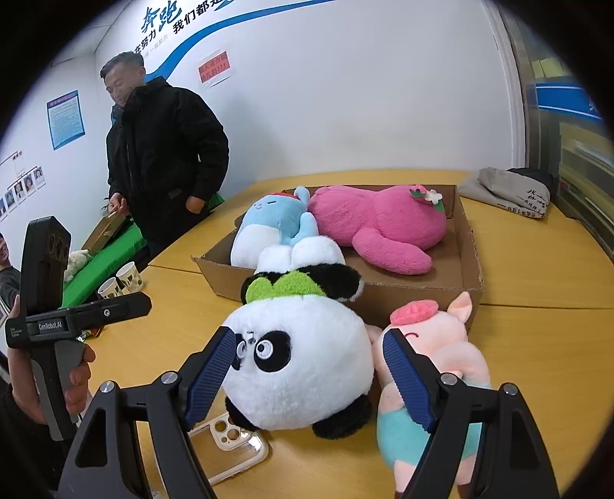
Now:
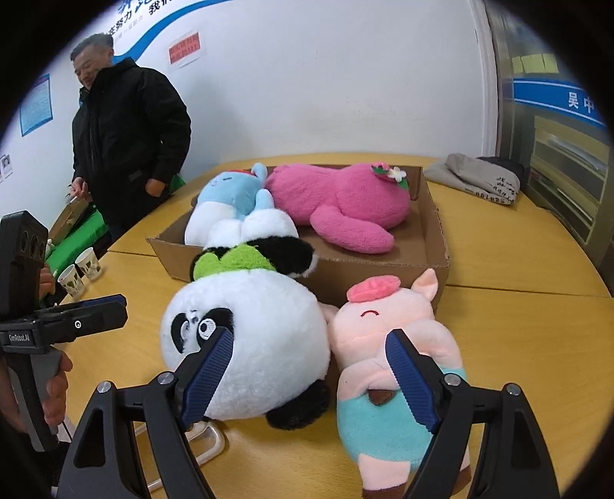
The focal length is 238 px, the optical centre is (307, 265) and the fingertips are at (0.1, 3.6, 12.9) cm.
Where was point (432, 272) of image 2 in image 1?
[467, 295]
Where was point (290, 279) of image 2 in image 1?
[339, 304]
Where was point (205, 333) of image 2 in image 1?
[262, 353]
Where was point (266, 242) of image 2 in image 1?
[317, 269]
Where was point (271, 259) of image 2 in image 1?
[321, 285]
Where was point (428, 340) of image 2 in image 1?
[459, 360]
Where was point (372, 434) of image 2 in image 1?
[408, 444]
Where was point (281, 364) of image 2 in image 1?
[331, 381]
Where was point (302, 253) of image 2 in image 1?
[350, 279]
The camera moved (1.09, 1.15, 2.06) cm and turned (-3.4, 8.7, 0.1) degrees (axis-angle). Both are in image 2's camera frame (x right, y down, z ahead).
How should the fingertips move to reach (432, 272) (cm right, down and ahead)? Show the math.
In image 1: (467, 295)
Lens distortion: too large to triangulate
Depth ≈ 21.8 cm
Right of the camera ≈ 12.7 cm
Down from the camera ≈ 0.7 cm
From the fingertips = (right, down, depth) - fingertips = (12.7, 0.7, 21.8) - (0.1, 3.6, 12.9) = (12.6, -2.9, 8.9) cm
If I closed now, would that point be between the fingertips? no
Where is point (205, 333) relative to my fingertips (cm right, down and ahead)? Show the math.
In image 1: (262, 353)
Lens distortion: too large to triangulate
Depth ≈ 15.4 cm
Right of the camera ≈ -7.3 cm
Down from the camera ≈ 4.9 cm
From the fingertips = (right, down, depth) - fingertips = (-7.3, 4.9, 15.4) - (0.1, 3.6, 12.9) = (-7.4, 1.3, 2.5) cm
If I closed now, would that point be between the fingertips? no
